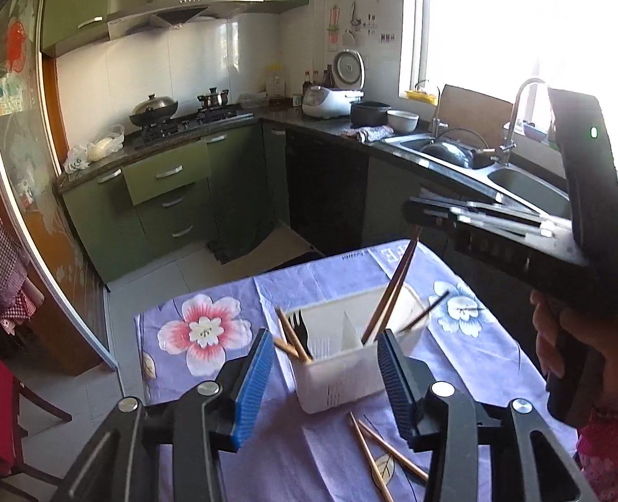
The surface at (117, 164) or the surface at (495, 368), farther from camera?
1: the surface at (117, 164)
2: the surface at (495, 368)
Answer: 1
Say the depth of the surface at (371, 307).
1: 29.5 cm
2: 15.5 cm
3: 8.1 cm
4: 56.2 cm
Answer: 1
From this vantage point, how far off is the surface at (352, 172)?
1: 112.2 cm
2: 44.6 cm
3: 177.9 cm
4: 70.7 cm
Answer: 1
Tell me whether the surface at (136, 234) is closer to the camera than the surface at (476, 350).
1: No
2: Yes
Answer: 1
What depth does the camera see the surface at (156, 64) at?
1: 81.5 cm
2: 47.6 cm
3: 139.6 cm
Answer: 3
